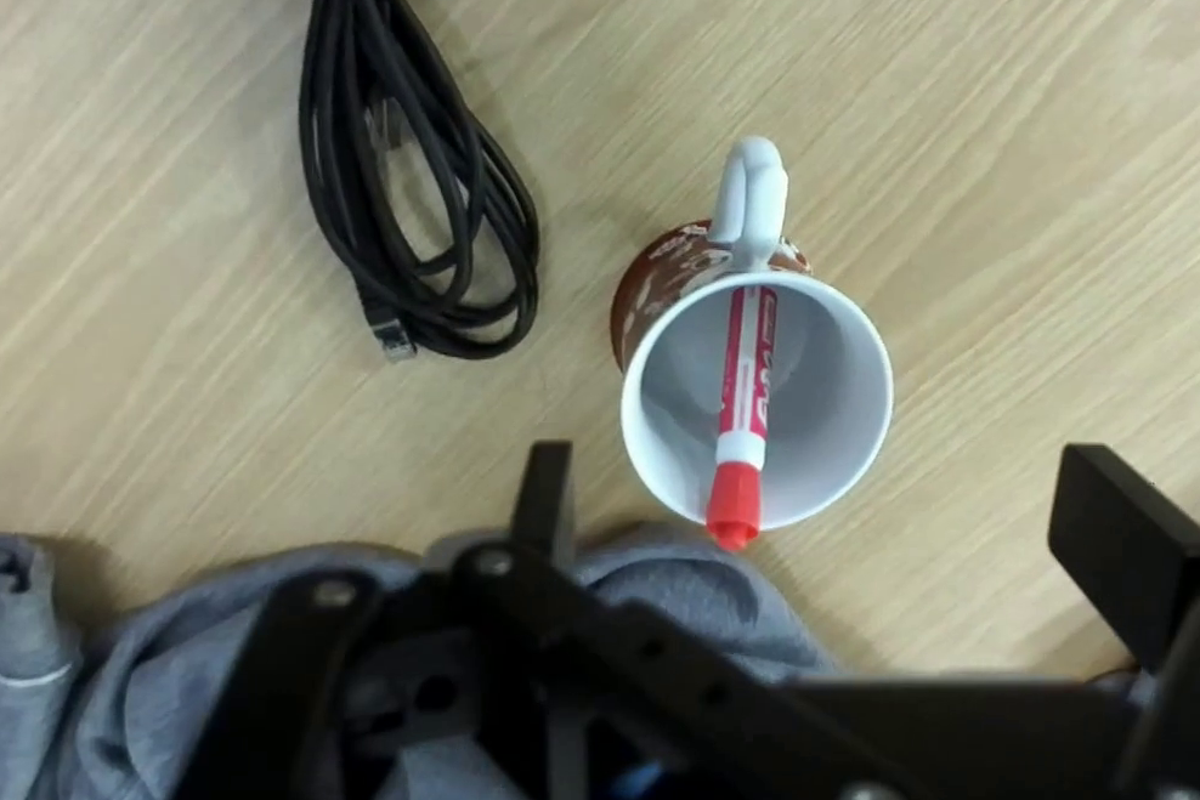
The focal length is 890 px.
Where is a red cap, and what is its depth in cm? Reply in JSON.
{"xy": [736, 483], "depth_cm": 29.7}
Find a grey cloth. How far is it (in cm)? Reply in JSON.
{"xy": [12, 722], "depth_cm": 36.2}
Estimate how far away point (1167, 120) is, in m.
0.368
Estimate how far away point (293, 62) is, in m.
0.331
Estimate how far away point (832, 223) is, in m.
0.370
